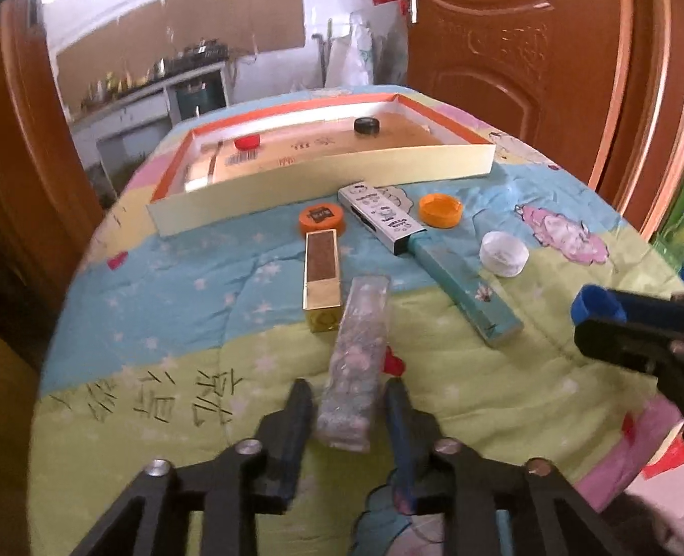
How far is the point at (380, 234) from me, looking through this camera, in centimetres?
19.2
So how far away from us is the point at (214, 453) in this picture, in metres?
0.105
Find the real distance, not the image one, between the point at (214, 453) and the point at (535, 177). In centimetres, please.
35.1
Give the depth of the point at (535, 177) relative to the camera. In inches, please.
10.5
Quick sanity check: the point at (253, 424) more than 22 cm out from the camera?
Nope
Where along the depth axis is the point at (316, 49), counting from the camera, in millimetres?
1685
